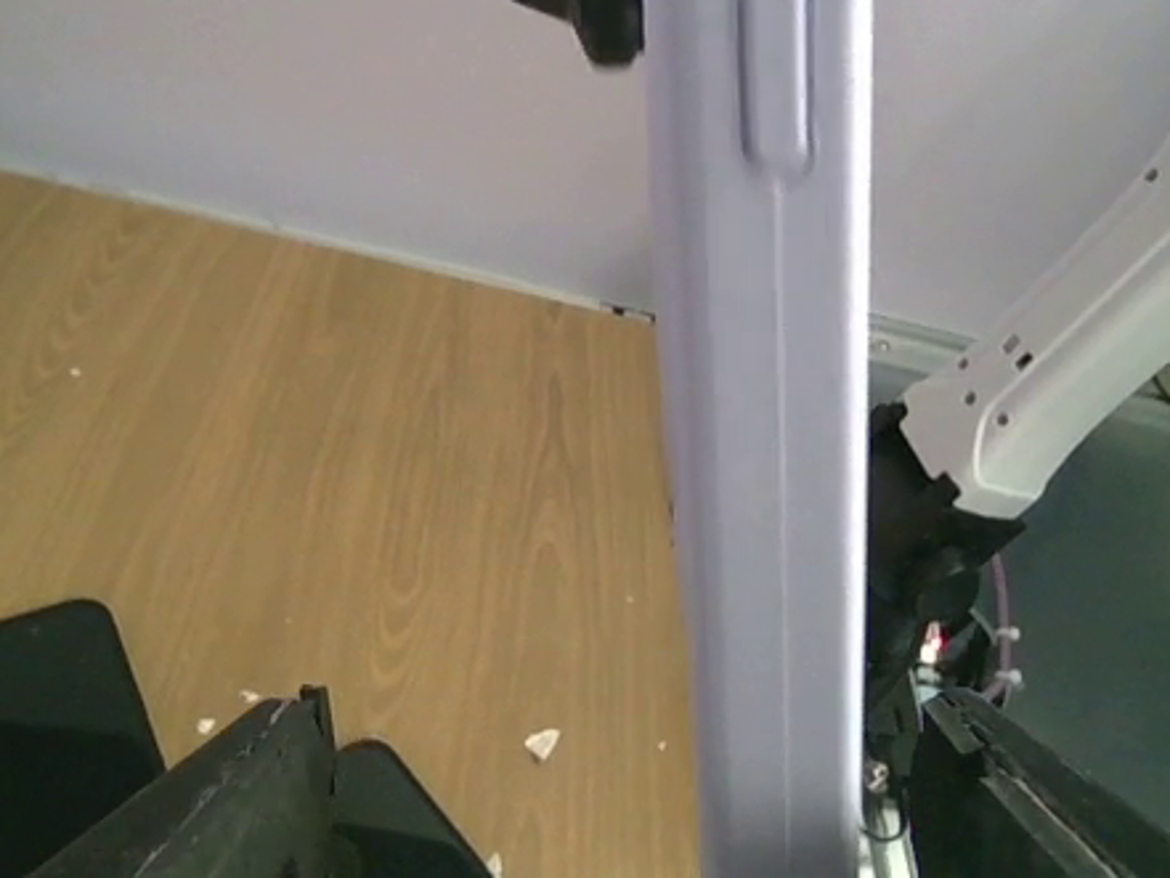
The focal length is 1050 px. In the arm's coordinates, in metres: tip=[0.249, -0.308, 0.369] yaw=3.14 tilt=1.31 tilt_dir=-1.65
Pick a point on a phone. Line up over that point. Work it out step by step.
Phone: at (38, 733)
Spot straight below the gripper: (617, 758)
Error right in the picture ≈ -0.142 m
Error up in the picture ≈ 0.172 m
Picture right, in the arm's axes = (cos(yaw), sin(yaw)) = (cos(3.14), sin(3.14)) = (-1.000, 0.002)
Picture up, in the arm's axes = (-sin(yaw), cos(yaw)) = (-0.002, -1.000)
Move = error right × picture right + error up × picture up = -0.142 × (-1.000, 0.002) + 0.172 × (-0.002, -1.000) = (0.142, -0.172) m
New position = tip + move = (0.249, -0.308) + (0.142, -0.172) = (0.391, -0.480) m
Length of the move = √(0.142² + (-0.172)²) = 0.223 m
Lined up before moving (within 0.02 m)? 0.223 ≥ 0.02, so no
